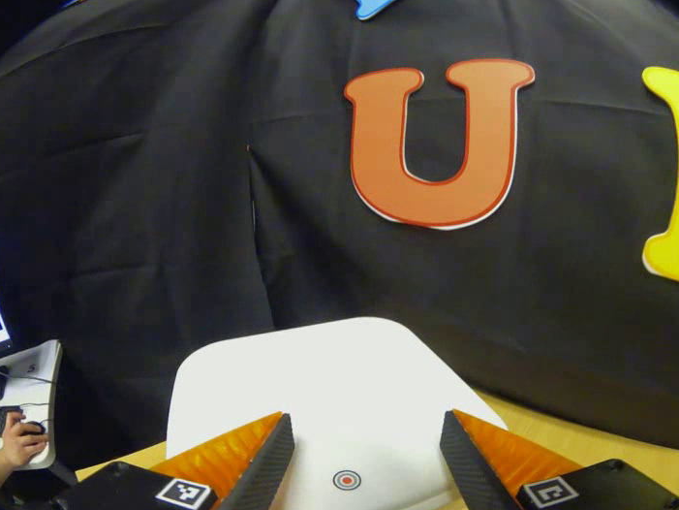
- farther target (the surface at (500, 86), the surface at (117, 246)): the surface at (117, 246)
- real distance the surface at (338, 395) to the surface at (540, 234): 30 centimeters
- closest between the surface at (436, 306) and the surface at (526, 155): the surface at (526, 155)
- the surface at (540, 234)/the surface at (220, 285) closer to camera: the surface at (540, 234)
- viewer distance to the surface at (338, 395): 18 centimeters
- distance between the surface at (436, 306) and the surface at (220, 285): 50 centimeters
